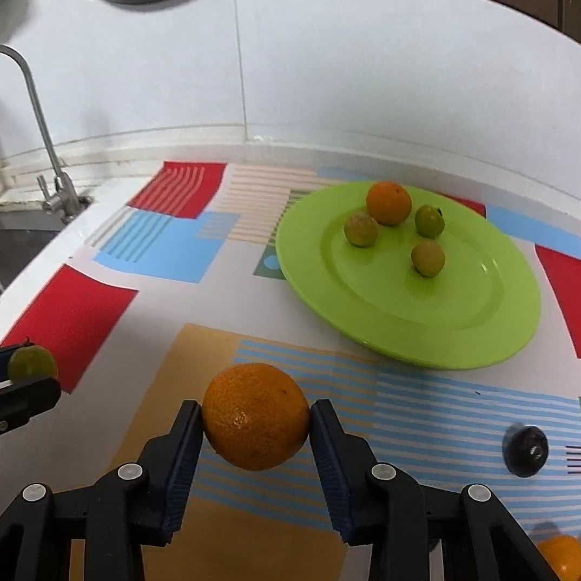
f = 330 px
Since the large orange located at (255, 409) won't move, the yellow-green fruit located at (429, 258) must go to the left in the image to meet it.
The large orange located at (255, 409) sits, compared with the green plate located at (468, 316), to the left in the photo.
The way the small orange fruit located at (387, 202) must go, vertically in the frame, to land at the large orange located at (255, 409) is down.
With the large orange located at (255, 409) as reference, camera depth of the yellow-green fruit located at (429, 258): farther.
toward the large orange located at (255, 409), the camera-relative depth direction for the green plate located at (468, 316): closer
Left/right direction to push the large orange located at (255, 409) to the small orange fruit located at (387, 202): right.
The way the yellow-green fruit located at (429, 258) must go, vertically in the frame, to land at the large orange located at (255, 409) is down.
